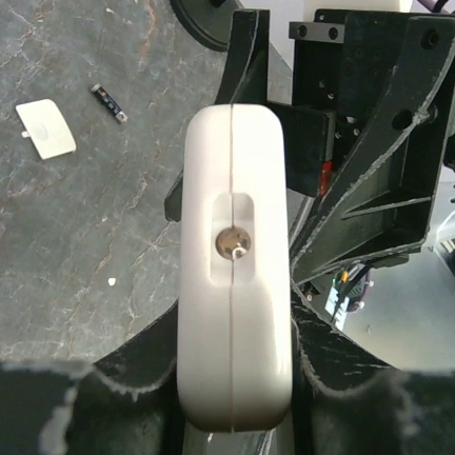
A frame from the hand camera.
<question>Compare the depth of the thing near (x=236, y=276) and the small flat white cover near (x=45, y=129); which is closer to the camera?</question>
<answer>the thing near (x=236, y=276)</answer>
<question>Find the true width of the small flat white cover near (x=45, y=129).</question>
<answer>approx. 37mm</answer>
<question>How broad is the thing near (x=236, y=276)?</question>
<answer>approx. 17mm</answer>
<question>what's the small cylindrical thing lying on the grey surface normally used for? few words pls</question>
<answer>Powering small electronic devices</answer>
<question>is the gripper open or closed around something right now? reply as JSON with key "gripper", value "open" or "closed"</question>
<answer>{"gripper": "closed"}</answer>
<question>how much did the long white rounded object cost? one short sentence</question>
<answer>I can't tell its price from the photo.</answer>
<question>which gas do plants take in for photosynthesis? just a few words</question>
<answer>Carbon dioxide</answer>
